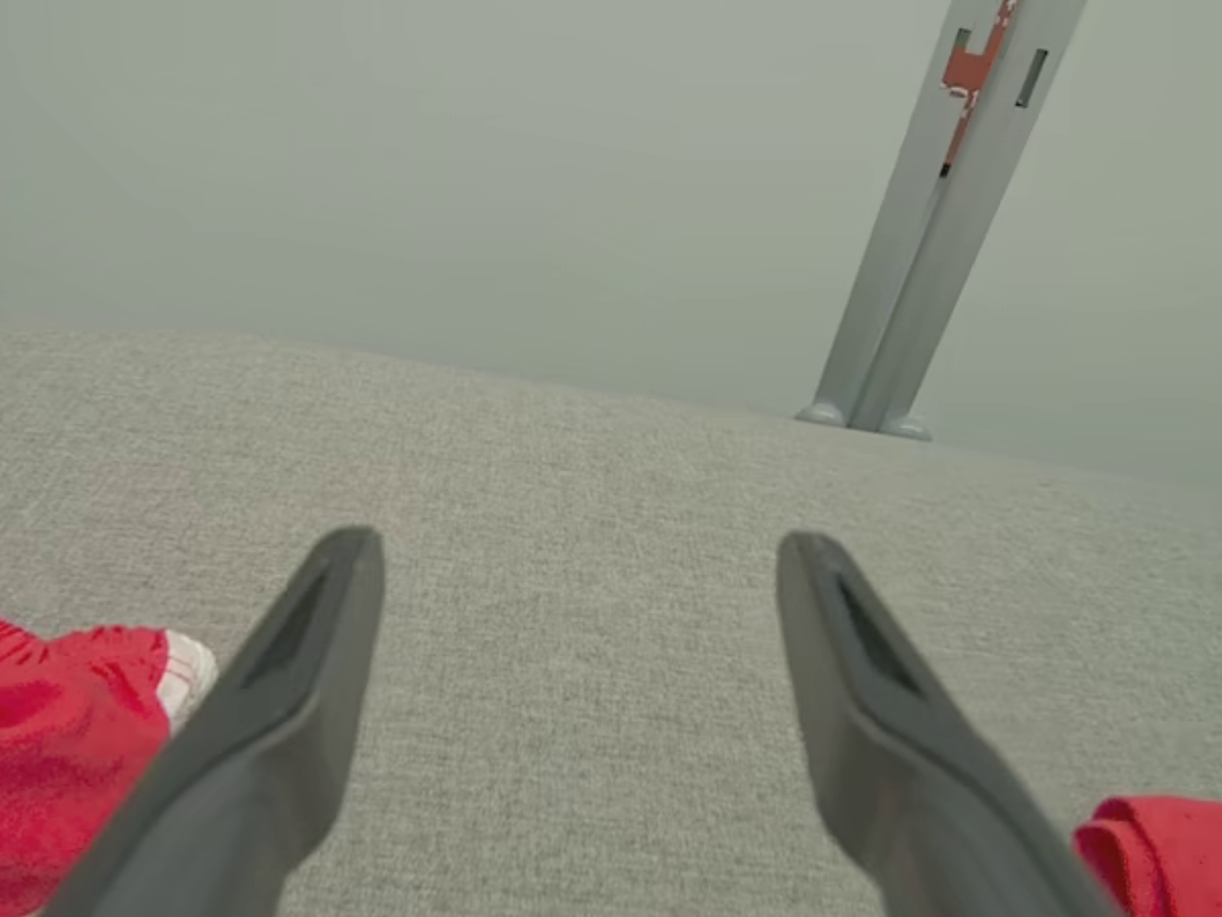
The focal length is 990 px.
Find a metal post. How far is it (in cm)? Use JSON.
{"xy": [992, 119], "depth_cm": 62.9}
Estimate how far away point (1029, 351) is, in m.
0.713
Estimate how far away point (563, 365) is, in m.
0.726
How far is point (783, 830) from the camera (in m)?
0.226
